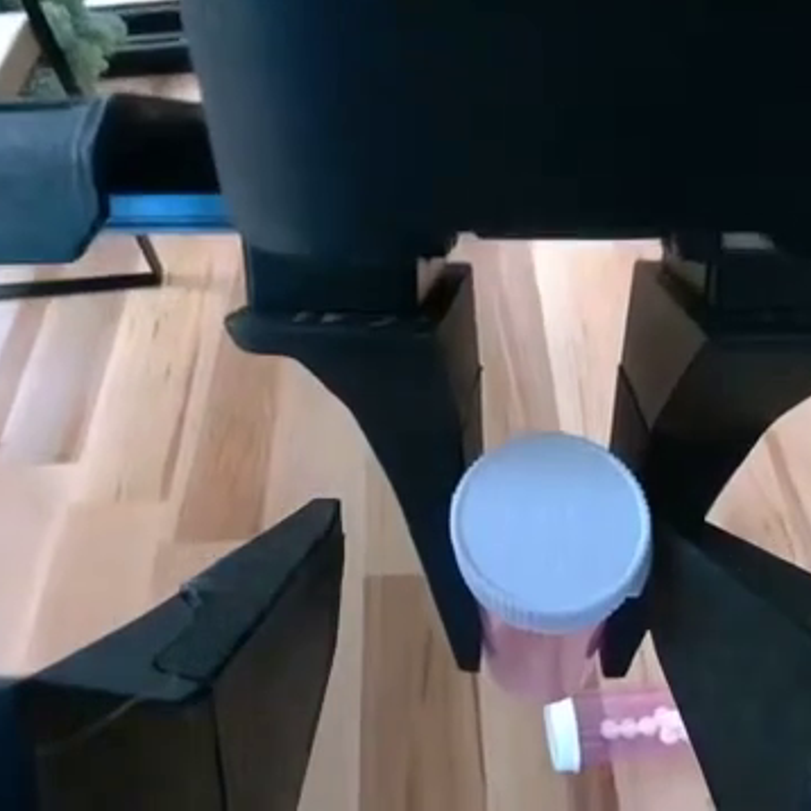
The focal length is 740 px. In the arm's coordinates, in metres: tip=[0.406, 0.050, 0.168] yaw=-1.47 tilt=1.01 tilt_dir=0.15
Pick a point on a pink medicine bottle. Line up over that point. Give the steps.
Pink medicine bottle: at (551, 572)
Spot straight below the gripper: (505, 536)
Offset right in the picture ≈ 0.005 m
Offset up in the picture ≈ -0.012 m
Picture right, in the arm's axes = (cos(yaw), sin(yaw)) = (cos(-1.47), sin(-1.47)) = (0.101, -0.995)
Picture up, in the arm's axes = (-sin(yaw), cos(yaw)) = (0.995, 0.101)
Move = offset right × picture right + offset up × picture up = 0.005 × (0.101, -0.995) + (-0.012) × (0.995, 0.101) = (-0.011, -0.006) m
Goal = tip + move = (0.406, 0.050) + (-0.011, -0.006) = (0.395, 0.044) m
Length of the move = √((-0.011)² + (-0.006)²) = 0.013 m
Lined up to begin with (within 0.02 m)? 0.013 < 0.02, so yes
